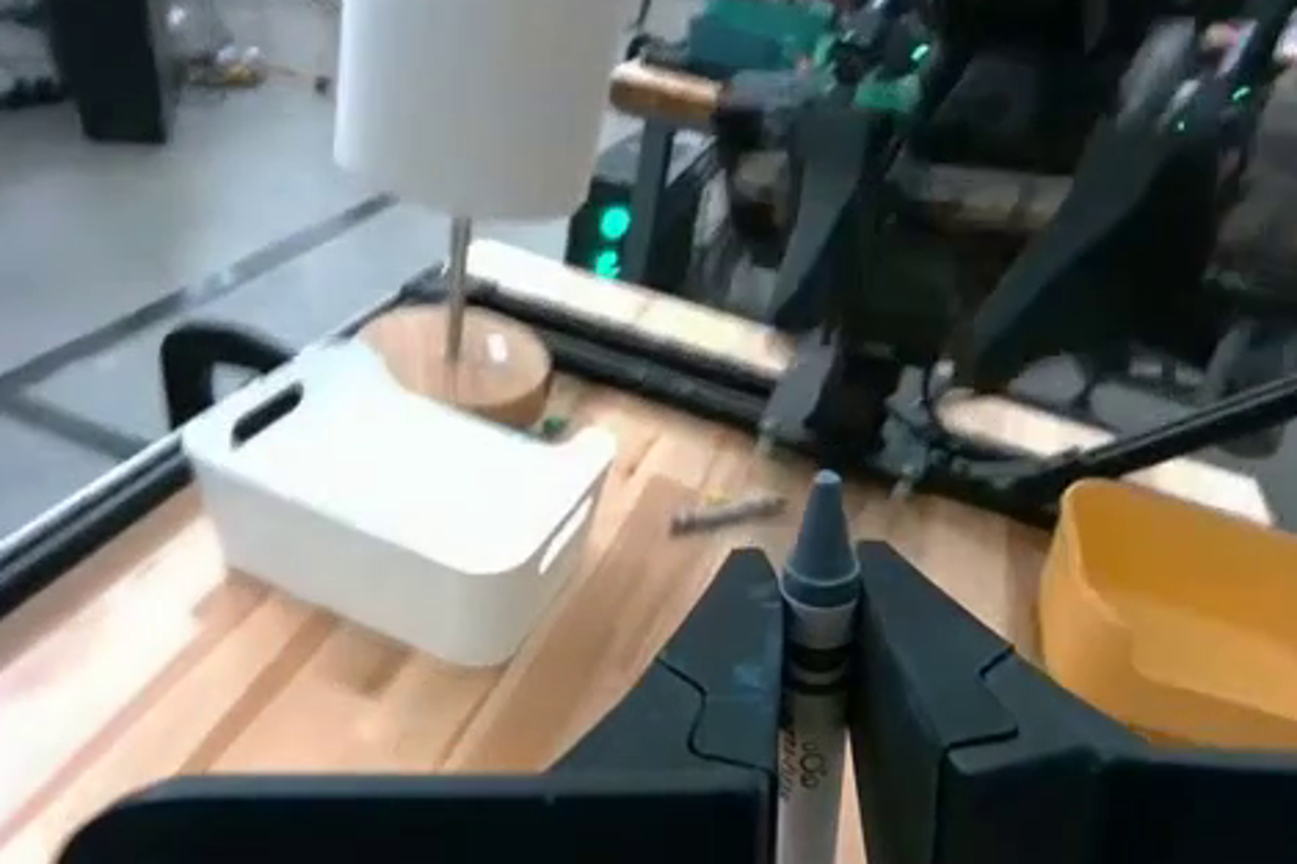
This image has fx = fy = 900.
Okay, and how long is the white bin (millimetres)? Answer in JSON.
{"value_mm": 210}
